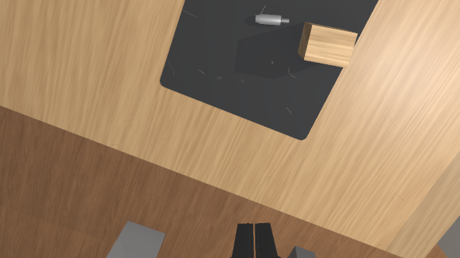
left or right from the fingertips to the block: Right
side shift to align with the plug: 25 millimetres right
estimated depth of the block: 348 millimetres
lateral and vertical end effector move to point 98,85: 210 millimetres left, 8 millimetres up
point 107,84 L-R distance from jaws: 197 millimetres left
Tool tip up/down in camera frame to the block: Up
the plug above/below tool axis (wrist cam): 96 millimetres up
